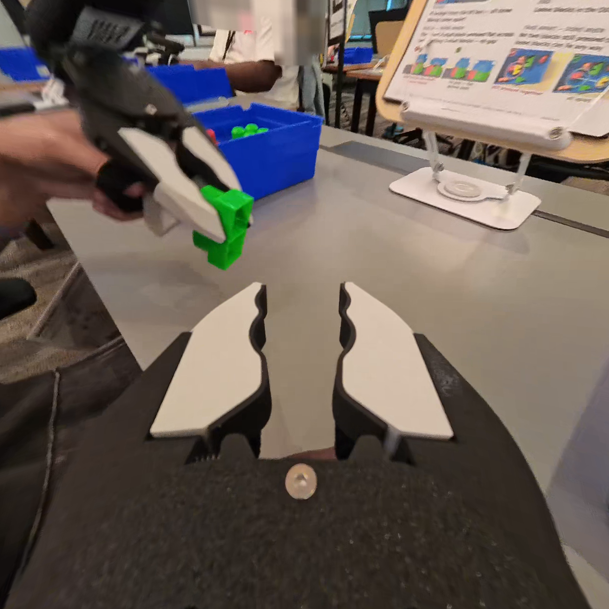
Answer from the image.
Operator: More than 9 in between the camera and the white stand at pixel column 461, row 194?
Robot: Yes.
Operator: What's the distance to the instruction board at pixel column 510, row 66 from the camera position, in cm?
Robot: That's 31.1 cm.
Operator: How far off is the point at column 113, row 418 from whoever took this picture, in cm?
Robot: Depth: 6.4 cm.
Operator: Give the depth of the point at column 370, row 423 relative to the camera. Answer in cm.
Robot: Close to 6.6 cm.
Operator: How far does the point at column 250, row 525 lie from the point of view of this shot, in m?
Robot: Approximately 0.043 m.
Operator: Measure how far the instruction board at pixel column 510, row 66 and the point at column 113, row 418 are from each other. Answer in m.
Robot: That's roughly 0.501 m.
